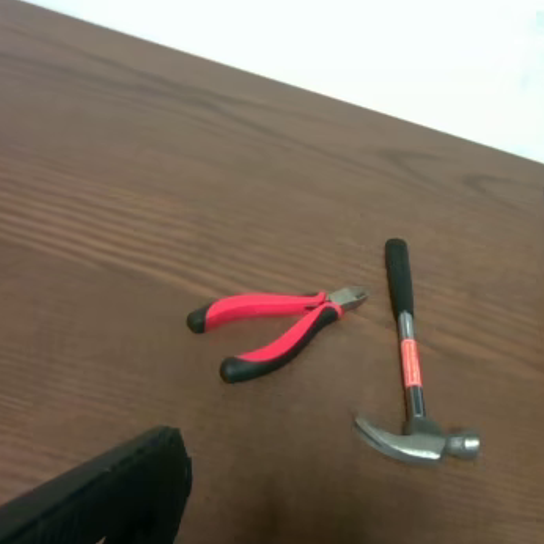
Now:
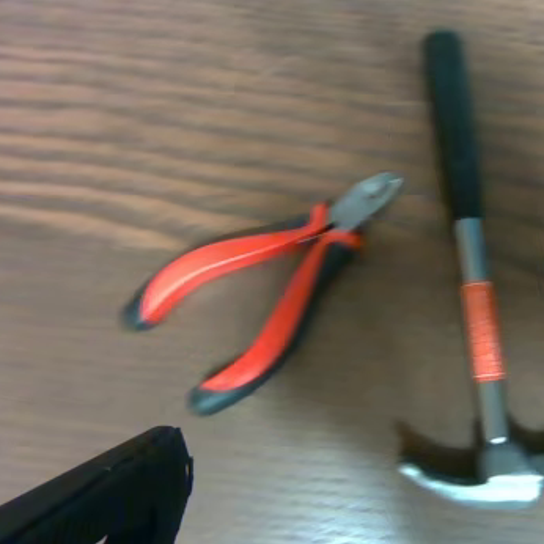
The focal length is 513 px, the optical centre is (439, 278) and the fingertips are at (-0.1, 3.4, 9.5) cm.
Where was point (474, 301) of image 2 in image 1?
[406, 347]
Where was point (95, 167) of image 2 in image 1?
[186, 255]
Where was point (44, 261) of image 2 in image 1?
[137, 289]
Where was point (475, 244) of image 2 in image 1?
[409, 325]
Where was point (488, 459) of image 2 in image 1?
[412, 424]
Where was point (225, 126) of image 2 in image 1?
[269, 255]
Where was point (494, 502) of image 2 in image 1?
[415, 457]
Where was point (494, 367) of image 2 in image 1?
[417, 380]
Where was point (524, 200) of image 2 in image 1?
[436, 319]
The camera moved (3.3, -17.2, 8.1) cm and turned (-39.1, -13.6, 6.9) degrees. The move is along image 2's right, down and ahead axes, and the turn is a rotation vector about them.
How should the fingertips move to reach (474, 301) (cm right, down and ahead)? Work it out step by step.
Same point in image 1: (406, 347)
Lens distortion: small
With the camera's turn undone = (406, 347) rotated by (39.1, 13.6, -6.9) degrees = (524, -43)
Shift in y = -43 - 301 = -344 px
Pixels from centre = -43 - 278 = -321 px
Depth = (focal length * move down - pixels from centre * move ahead) / shift = (513 * (-17.2) - (-321) * 8.1) / (-344) = (-8823.6 - (-2600.1)) / (-344) = -6223.5 / (-344) = 18.1 cm
Right of the camera = (x - centre x) * depth / focal length = (474 - 439) * 18.1 / 513 = 1.2 cm
Down from the camera = (y - centre y) * depth / focal length = (301 - 278) * 18.1 / 513 = 0.8 cm
Offset = (right, down, depth) - fingertips = (1.2, 0.8, 18.1) - (-0.1, 3.4, 9.5) = (1.3, -2.6, 8.6) cm
Would the fingertips close on that exact spot? no
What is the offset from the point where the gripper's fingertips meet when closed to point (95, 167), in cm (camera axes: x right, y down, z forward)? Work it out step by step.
Same point in image 1: (186, 255)
Lens distortion: small
With the camera's turn undone = (186, 255) rotated by (39.1, 13.6, -6.9) degrees = (253, -118)
Shift in y = -118 - 167 = -285 px
Pixels from centre = -118 - 278 = -396 px
Depth = (focal length * move down - pixels from centre * move ahead) / shift = (513 * (-17.2) - (-396) * 8.1) / (-285) = (-8823.6 - (-3207.6)) / (-285) = -5616 / (-285) = 19.7 cm
Right of the camera ≈ -13.4 cm
Down from the camera ≈ -4.3 cm
Offset = (right, down, depth) - fingertips = (-13.4, -4.3, 19.7) - (-0.1, 3.4, 9.5) = (-13.3, -7.7, 10.2) cm
Would the fingertips close on that exact spot? no
